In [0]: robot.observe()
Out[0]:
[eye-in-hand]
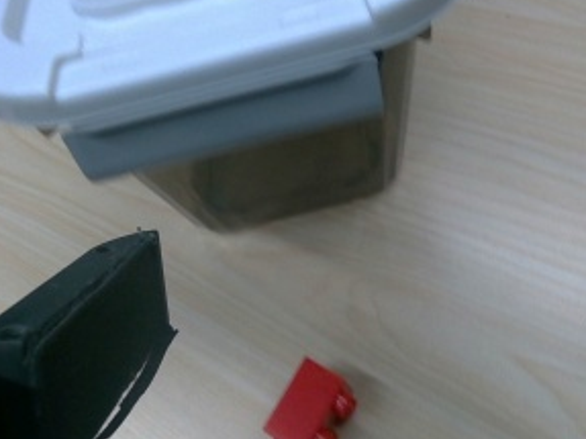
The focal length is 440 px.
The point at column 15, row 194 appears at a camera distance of thirty-one centimetres.
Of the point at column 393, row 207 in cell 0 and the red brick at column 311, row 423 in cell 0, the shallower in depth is the red brick at column 311, row 423 in cell 0.
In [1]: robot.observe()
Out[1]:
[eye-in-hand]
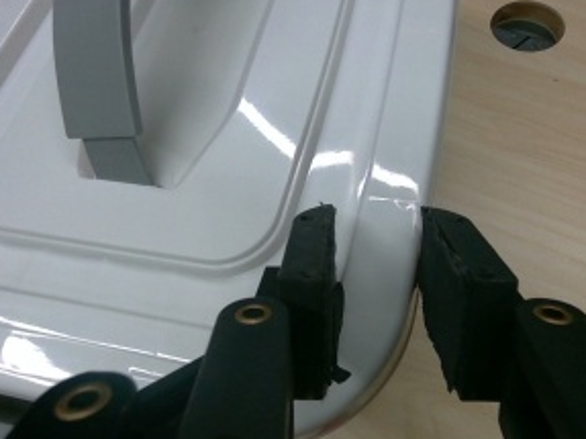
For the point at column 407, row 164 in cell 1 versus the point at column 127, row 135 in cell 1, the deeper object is the point at column 127, row 135 in cell 1.
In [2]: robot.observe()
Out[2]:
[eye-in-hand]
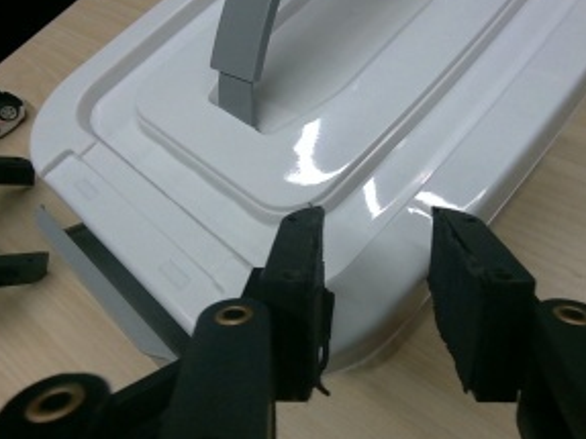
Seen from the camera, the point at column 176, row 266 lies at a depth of sixteen centimetres.
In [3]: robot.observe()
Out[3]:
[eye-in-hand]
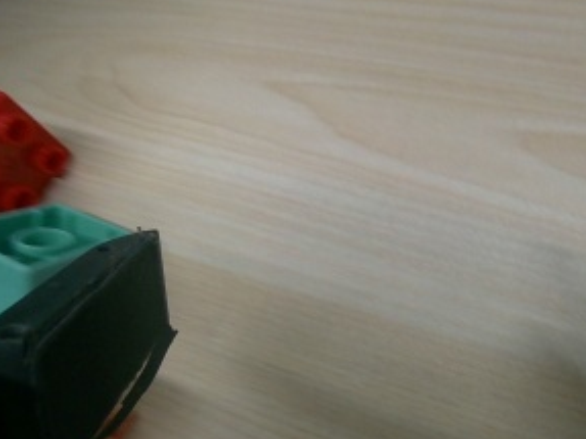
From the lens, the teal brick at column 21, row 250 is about twelve centimetres away.
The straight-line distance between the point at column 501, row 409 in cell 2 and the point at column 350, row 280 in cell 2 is fourteen centimetres.
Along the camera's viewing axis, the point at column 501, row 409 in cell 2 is twenty centimetres out.
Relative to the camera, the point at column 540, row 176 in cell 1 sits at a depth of twenty-five centimetres.
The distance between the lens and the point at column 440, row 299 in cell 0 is twenty-one centimetres.
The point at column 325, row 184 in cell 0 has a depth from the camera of twenty-two centimetres.
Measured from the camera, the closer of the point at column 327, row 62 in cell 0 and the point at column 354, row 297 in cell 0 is the point at column 327, row 62 in cell 0.
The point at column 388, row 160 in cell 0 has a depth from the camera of twenty-two centimetres.
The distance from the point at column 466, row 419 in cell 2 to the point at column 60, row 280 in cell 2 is twenty-seven centimetres.
